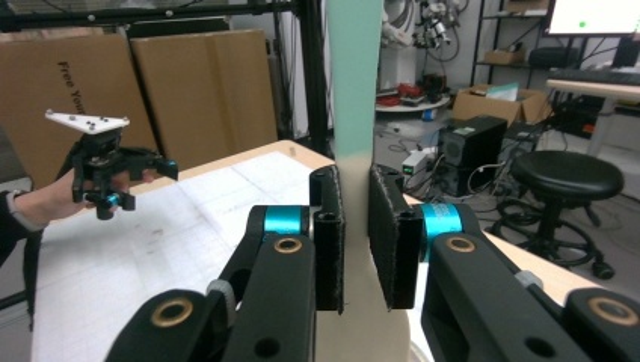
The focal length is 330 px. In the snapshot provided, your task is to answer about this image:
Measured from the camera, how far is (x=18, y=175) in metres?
2.430

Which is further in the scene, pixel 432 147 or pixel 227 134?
pixel 432 147

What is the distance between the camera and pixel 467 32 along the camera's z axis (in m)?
2.946

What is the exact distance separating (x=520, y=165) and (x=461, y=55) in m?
2.333

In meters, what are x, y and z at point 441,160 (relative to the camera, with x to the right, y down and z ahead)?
(0.659, -0.108, 1.773)

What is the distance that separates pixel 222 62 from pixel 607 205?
2.198 m

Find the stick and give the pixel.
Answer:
(355,91)

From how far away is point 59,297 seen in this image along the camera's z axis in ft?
1.449

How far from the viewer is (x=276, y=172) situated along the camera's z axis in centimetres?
74.4

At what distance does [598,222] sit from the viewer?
41.37 inches

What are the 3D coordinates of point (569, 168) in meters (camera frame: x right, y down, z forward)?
(0.819, -0.041, 1.065)

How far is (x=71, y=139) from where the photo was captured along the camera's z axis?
5.375ft

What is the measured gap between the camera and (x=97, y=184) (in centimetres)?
43.3

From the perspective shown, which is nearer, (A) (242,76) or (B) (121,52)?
(B) (121,52)

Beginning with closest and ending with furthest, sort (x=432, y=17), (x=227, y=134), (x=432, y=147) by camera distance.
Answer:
(x=227, y=134) < (x=432, y=147) < (x=432, y=17)

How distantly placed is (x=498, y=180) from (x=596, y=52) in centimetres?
147.6

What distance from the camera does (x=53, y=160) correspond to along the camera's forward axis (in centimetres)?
160.8

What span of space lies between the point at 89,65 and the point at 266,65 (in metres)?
0.972
